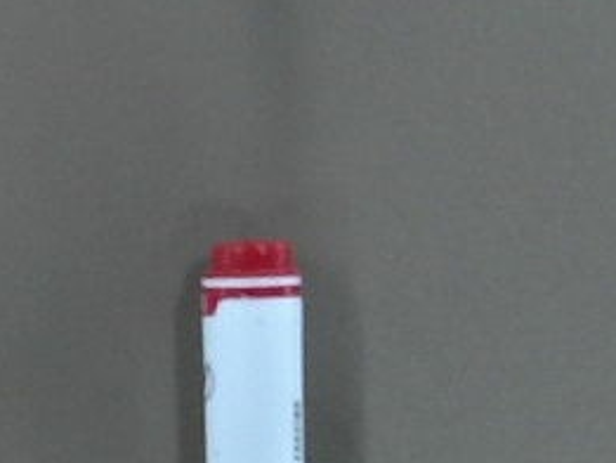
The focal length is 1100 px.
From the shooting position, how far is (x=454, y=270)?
18.5 cm

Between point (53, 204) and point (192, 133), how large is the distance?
0.025 metres

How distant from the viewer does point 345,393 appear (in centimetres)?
18.1

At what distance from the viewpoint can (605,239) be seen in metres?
0.189

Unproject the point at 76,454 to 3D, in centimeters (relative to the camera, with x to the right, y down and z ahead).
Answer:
(-3.7, 3.6, 17.3)

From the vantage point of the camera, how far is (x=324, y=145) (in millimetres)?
183

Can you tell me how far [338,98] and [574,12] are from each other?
1.61 inches

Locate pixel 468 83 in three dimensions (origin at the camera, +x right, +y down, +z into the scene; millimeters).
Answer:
(26, -24, 187)

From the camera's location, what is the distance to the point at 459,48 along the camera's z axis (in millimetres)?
187

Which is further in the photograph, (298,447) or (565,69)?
(565,69)

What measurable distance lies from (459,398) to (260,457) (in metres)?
0.037

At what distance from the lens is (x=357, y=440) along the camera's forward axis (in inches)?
7.11

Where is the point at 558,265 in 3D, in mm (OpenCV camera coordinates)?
(40, 6, 187)

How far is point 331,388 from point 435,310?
0.070ft

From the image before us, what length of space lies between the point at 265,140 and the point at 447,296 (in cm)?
3.9

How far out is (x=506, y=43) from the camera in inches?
7.41

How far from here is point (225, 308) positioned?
0.166 metres

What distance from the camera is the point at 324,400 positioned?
0.180 meters
